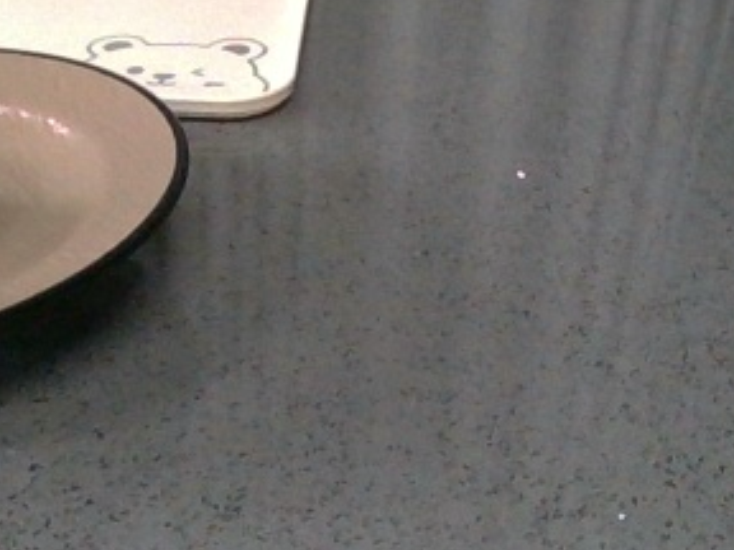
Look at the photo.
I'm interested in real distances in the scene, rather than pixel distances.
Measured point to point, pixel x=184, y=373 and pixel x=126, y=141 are 0.103 meters apart.
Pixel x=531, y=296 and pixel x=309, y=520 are 0.138 meters apart.
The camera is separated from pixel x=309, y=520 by 0.287 meters.
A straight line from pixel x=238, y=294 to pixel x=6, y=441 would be 0.104 meters long.
